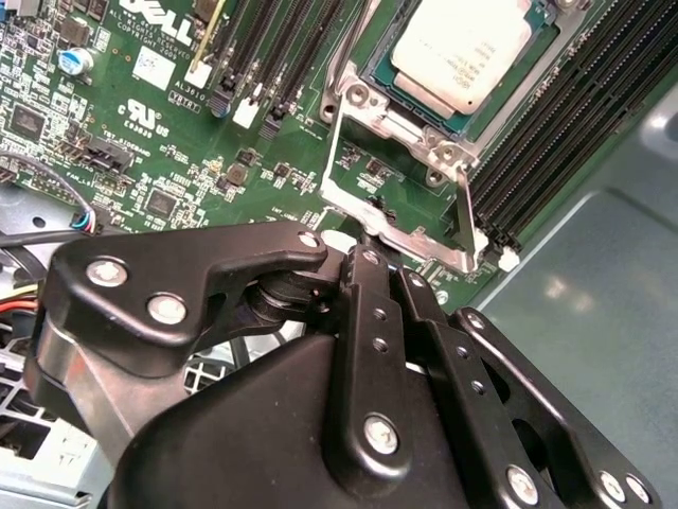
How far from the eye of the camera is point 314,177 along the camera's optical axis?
0.188 meters

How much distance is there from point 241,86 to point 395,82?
5.9 centimetres

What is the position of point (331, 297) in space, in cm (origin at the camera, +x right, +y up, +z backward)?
(-0.2, -1.3, -11.8)

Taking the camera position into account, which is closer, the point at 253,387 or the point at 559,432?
the point at 253,387

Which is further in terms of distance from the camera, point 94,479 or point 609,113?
point 609,113

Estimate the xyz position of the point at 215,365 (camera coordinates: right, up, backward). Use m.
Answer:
(-0.069, -0.064, -0.235)

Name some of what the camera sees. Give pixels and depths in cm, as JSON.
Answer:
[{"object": "cpu cover", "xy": [467, 218], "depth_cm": 18.1}, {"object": "green motherboard", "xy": [159, 138], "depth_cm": 17.4}]

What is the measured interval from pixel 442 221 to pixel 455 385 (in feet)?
0.427

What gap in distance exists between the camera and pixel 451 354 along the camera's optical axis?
92 mm

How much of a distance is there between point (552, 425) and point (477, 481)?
3.7 cm

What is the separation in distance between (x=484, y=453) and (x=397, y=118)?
0.133 metres

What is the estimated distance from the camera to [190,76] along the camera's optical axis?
0.143 m

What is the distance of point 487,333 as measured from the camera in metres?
0.115

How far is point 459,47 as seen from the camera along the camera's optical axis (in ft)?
0.509

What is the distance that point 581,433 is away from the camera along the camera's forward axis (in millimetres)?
90

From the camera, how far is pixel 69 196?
0.184 metres

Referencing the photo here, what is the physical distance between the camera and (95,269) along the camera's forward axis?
2.78 inches

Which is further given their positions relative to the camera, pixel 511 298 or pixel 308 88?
pixel 511 298
